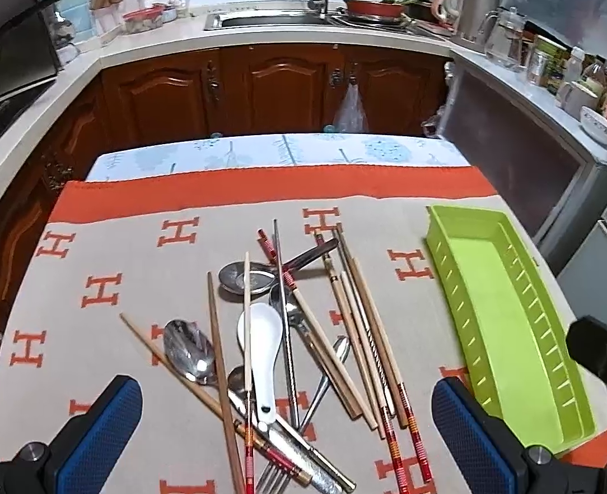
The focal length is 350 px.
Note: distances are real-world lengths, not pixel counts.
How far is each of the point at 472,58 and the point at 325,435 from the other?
109.6 centimetres

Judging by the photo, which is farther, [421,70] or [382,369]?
[421,70]

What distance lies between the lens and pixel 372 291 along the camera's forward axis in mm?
353

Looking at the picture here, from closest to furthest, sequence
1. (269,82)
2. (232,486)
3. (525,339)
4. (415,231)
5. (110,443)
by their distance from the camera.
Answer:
(110,443) < (232,486) < (525,339) < (415,231) < (269,82)

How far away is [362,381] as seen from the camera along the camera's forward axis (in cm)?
28.4

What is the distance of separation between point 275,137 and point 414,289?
1.185 ft

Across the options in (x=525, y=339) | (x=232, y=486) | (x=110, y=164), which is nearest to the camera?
(x=232, y=486)

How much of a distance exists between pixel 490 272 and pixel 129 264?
43.2 centimetres

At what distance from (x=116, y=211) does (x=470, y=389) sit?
1.557 feet

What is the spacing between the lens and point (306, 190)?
1.518ft

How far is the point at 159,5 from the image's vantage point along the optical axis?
3.289ft

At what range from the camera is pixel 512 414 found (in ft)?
0.84

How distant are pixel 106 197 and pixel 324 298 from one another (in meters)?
0.34

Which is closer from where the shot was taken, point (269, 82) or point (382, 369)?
point (382, 369)

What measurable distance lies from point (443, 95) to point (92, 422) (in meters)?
1.29

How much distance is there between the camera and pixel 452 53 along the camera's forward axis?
921mm

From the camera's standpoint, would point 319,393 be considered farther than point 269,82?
No

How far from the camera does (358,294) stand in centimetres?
34.7

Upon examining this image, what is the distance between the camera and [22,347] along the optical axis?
266mm

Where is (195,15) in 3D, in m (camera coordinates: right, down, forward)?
(-0.431, -0.989, 1.158)

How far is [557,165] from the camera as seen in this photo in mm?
632

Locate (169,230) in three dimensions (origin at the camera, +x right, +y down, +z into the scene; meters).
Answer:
(-0.162, -0.022, 0.398)

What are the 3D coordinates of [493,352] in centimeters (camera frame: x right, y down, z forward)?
(19.8, 10.4, 30.5)
